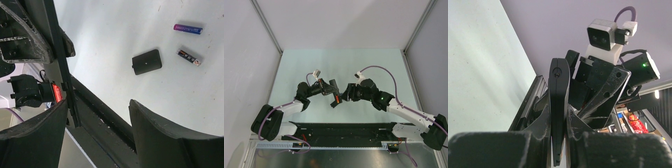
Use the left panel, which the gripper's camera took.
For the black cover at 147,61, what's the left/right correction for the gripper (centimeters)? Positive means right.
+9.4
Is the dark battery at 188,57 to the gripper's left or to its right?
right
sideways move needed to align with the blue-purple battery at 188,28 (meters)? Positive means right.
+0.146
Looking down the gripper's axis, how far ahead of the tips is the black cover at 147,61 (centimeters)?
14.4
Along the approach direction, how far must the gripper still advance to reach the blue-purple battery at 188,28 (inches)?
5.8
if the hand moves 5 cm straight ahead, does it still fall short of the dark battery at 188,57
yes
